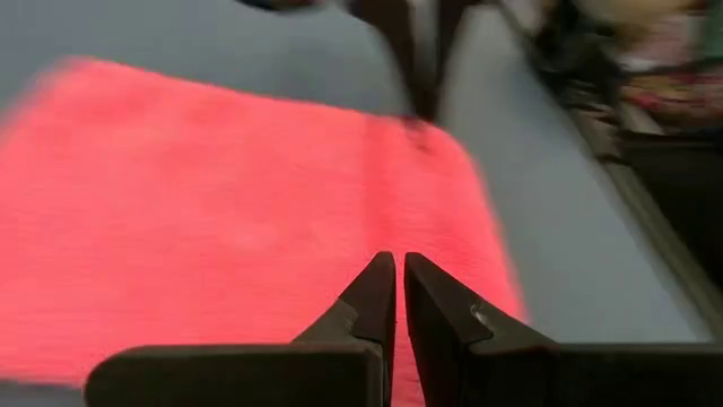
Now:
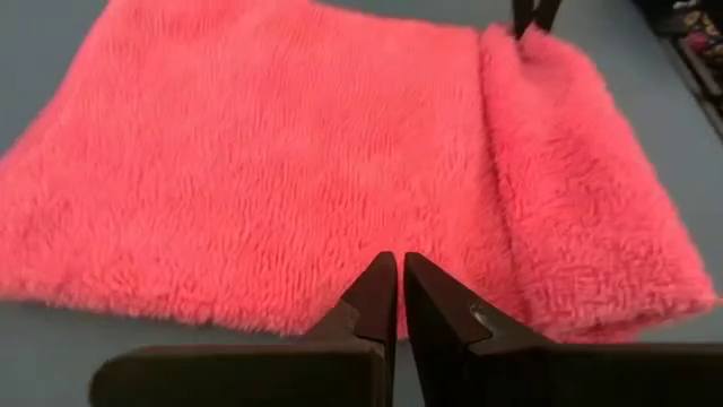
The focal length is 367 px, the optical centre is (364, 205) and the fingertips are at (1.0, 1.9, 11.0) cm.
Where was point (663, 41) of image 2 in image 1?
[570, 111]
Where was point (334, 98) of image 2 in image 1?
[246, 177]
